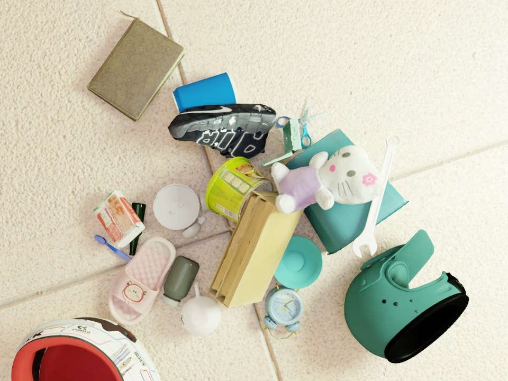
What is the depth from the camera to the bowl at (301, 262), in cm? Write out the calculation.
Edge pixels: (310, 239), (287, 288)
Actual size parallel to the image plane ~ 12.6 cm
Size in pixels = sqrt((310 - 287)**2 + (288 - 239)**2) = 54 px
Focal length ~ 490 px
Depth = focal length * actual size / size in pixels = 490 * 12.6 / 54 = 114.3 cm
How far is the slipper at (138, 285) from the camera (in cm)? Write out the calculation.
Edge pixels: (162, 237), (119, 323)
Actual size parallel to the image plane ~ 22.1 cm
Size in pixels = sqrt((162 - 119)**2 + (323 - 237)**2) = 96 px
Depth = focal length * actual size / size in pixels = 490 * 22.1 / 96 = 112.8 cm
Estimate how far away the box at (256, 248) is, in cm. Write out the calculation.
Edge pixels: (276, 193), (225, 306)
Actual size parallel to the image plane ~ 27.0 cm
Size in pixels = sqrt((276 - 225)**2 + (306 - 193)**2) = 124 px
Depth = focal length * actual size / size in pixels = 490 * 27.0 / 124 = 106.7 cm
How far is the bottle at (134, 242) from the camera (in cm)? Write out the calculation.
Edge pixels: (137, 202), (134, 255)
Actual size parallel to the image plane ~ 12.4 cm
Size in pixels = sqrt((137 - 134)**2 + (255 - 202)**2) = 53 px
Depth = focal length * actual size / size in pixels = 490 * 12.4 / 53 = 114.6 cm
